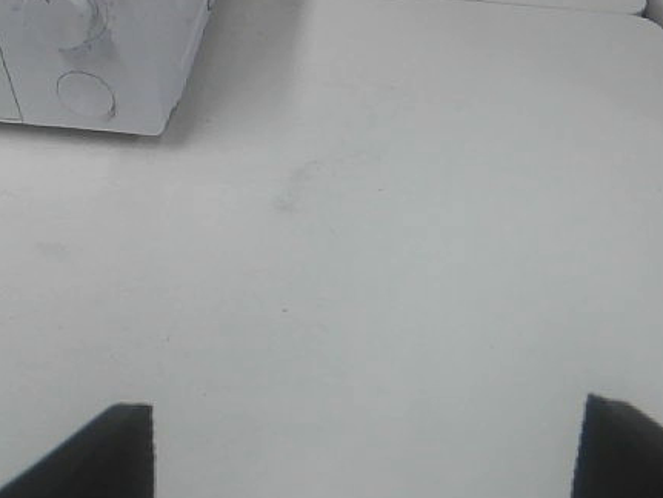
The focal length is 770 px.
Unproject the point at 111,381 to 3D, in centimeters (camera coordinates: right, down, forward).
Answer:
(-11.5, 7.0, 40.8)

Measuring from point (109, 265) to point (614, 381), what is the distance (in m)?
0.298

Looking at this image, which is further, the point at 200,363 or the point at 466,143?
the point at 466,143

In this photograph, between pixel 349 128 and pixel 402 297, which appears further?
pixel 349 128

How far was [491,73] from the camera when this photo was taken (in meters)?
0.618

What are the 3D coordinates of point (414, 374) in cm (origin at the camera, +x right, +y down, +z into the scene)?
(4.5, 6.9, 41.7)

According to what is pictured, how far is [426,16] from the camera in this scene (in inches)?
26.32

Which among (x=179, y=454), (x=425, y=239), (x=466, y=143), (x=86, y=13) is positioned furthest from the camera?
(x=466, y=143)

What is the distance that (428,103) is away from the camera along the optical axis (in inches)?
23.03

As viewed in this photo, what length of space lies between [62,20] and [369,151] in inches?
8.37

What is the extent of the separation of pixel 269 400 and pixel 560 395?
0.515ft

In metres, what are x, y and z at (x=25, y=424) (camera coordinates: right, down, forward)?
(-0.151, 0.087, 0.390)

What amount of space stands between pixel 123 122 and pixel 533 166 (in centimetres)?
28.2

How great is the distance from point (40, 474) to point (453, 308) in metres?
0.371

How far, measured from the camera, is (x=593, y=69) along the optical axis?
629 mm

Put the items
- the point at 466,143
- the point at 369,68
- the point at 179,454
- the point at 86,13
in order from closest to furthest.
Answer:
the point at 179,454 → the point at 86,13 → the point at 466,143 → the point at 369,68

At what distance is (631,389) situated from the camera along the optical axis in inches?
16.46

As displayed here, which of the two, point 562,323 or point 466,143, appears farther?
point 466,143

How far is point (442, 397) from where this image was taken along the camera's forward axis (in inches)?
16.07

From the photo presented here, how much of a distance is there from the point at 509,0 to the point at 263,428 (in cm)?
48.0

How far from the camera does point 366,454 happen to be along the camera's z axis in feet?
1.259

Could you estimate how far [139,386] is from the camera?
0.407 metres

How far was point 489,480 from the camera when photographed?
1.236 ft
